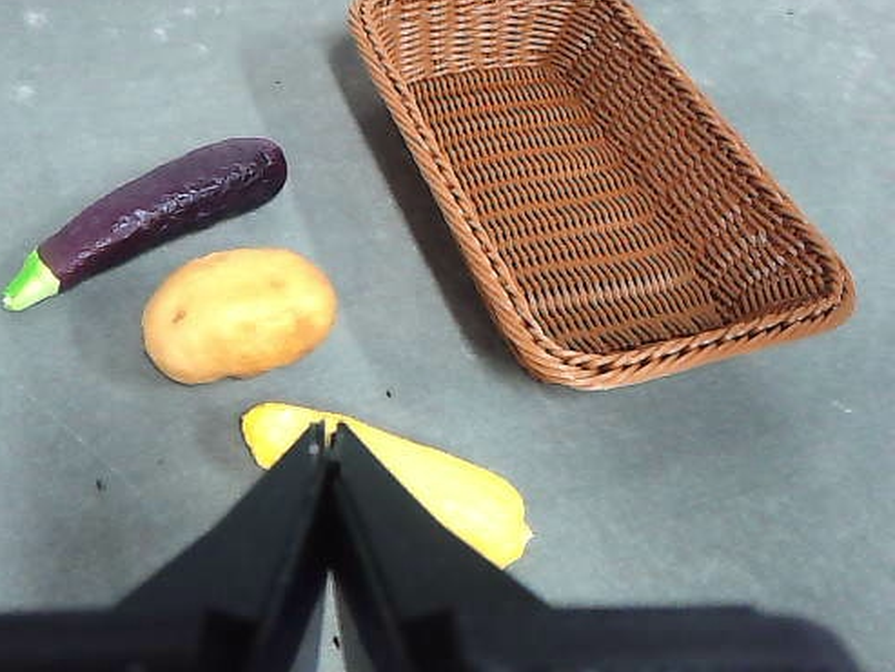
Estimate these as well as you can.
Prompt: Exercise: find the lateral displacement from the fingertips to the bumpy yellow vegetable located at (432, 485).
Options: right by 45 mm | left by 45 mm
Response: right by 45 mm

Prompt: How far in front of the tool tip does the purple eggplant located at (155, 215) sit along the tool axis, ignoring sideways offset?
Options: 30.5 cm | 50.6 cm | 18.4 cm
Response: 30.5 cm

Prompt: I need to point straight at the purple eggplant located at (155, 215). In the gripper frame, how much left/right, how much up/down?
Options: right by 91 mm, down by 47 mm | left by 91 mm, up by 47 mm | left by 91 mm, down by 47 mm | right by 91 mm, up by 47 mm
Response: left by 91 mm, down by 47 mm

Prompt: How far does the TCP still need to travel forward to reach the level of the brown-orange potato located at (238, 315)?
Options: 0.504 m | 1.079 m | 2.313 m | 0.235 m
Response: 0.235 m

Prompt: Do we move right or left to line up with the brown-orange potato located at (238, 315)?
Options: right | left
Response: left

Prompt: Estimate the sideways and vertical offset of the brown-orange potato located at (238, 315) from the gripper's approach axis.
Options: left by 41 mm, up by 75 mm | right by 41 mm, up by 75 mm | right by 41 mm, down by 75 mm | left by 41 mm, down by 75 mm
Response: left by 41 mm, down by 75 mm

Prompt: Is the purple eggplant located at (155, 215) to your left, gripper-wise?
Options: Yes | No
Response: Yes

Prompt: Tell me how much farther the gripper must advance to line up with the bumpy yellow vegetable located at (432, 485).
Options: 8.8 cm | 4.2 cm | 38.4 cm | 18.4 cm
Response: 18.4 cm

